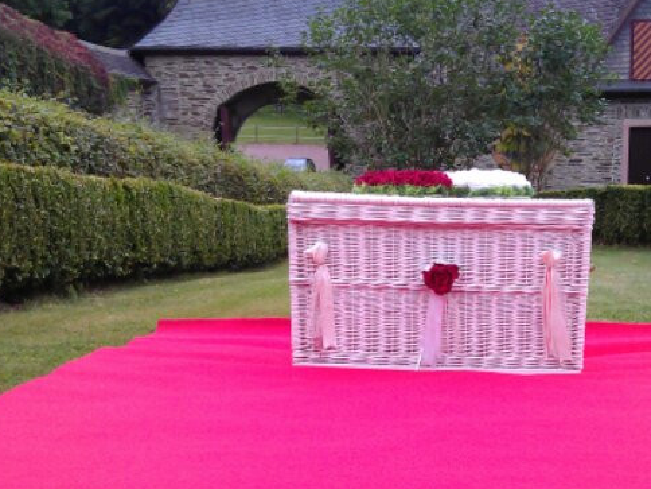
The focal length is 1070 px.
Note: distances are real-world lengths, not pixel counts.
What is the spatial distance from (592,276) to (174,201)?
4.78m

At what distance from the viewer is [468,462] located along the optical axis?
319 cm

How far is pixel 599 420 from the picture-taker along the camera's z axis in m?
3.78

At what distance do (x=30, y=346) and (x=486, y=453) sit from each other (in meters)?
3.35

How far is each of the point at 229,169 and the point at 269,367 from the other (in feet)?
39.9

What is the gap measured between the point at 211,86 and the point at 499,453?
89.2 feet

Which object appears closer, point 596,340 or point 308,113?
point 596,340

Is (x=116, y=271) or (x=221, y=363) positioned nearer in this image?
(x=221, y=363)

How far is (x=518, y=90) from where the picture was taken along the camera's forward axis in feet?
58.6

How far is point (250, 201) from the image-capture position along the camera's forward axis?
59.2ft

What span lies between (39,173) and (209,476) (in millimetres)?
5861

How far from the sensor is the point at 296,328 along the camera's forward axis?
508cm

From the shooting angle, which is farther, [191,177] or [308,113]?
[308,113]

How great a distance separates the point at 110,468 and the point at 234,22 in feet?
92.7

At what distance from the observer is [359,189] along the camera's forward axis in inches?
300

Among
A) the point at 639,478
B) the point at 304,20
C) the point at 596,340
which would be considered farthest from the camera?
the point at 304,20

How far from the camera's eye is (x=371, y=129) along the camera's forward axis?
17.6m

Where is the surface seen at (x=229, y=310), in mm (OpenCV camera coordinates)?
(-702, 490, 7955)

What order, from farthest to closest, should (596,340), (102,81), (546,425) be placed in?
(102,81) → (596,340) → (546,425)

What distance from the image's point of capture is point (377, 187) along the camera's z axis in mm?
7088

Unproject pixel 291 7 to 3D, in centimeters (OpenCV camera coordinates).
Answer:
(-91, -656, 3067)

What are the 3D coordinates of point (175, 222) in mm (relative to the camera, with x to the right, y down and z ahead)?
(-1577, -216, 11594)

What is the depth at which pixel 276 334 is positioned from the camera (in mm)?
6057
